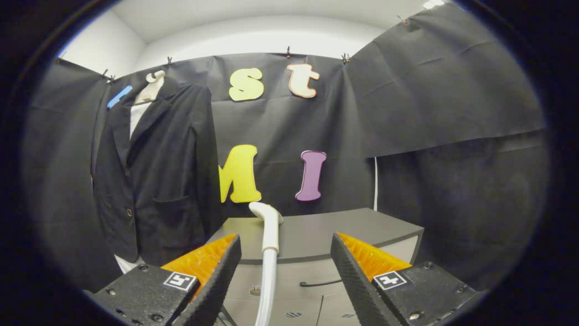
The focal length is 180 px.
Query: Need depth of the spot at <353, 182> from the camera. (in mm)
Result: Approximately 928mm
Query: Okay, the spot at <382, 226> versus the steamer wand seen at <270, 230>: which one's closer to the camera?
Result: The steamer wand seen at <270, 230>
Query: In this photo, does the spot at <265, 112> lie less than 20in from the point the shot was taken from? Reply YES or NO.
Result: NO
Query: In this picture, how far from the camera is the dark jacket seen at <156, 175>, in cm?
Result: Approximately 33.7cm
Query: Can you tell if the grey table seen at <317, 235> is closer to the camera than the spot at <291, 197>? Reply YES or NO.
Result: YES
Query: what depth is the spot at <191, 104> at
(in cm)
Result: Approximately 40.7cm
